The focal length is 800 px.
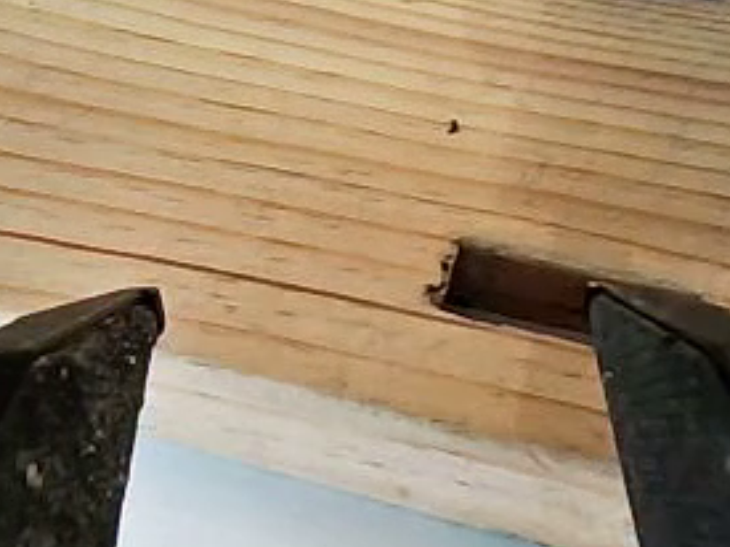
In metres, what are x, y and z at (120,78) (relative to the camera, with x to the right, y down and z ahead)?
(-0.045, -0.036, 0.147)

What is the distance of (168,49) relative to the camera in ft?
0.50

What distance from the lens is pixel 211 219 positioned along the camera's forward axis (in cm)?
12.8

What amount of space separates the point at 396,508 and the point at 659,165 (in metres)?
0.07

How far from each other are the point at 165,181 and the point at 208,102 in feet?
0.07

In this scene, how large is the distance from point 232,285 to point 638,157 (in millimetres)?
74

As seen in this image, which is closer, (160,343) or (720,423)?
(720,423)

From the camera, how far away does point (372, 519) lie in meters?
0.13

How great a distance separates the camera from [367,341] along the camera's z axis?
115 mm

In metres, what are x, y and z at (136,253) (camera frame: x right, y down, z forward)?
(-0.035, -0.003, 0.123)

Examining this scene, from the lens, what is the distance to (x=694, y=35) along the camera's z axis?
163 mm

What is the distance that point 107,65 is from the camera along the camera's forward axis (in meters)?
0.15

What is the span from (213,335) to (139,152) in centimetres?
4.0

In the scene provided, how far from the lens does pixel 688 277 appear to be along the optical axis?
125 mm

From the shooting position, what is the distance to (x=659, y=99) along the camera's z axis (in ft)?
0.49

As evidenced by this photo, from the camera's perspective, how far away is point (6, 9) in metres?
0.16

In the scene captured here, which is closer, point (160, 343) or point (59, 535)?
point (59, 535)

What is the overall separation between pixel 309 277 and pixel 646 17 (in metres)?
0.10

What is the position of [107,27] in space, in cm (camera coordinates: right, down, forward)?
(-5.1, -4.8, 15.6)

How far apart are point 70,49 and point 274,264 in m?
0.07
